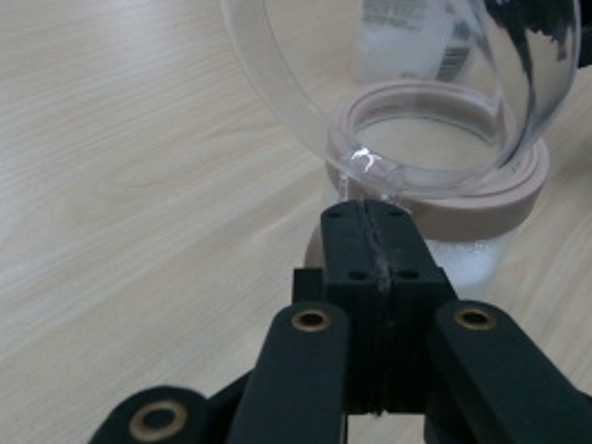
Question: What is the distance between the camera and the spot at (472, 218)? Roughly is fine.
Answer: Its depth is about 15 cm.

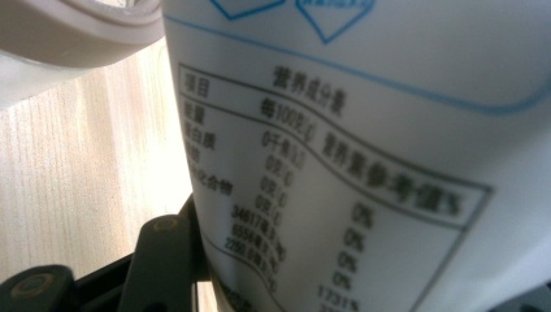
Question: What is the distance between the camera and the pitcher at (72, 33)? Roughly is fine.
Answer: Its depth is about 6 cm.

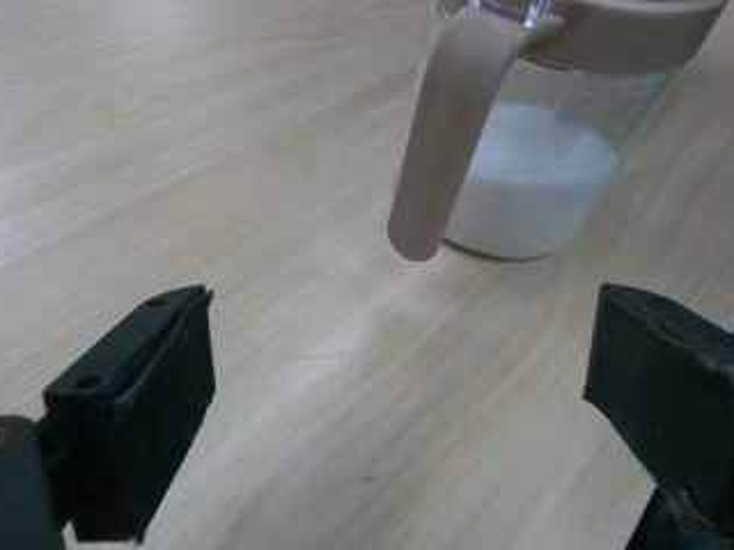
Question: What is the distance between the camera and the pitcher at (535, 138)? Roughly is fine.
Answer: Its depth is about 15 cm.

